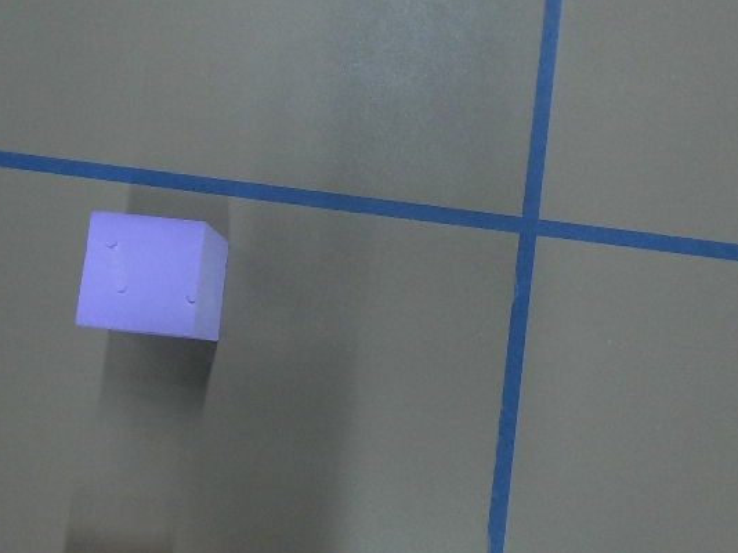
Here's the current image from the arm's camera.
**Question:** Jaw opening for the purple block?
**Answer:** about 8.0 cm

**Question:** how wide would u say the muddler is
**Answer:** not in this picture

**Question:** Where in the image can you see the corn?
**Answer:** not in the image

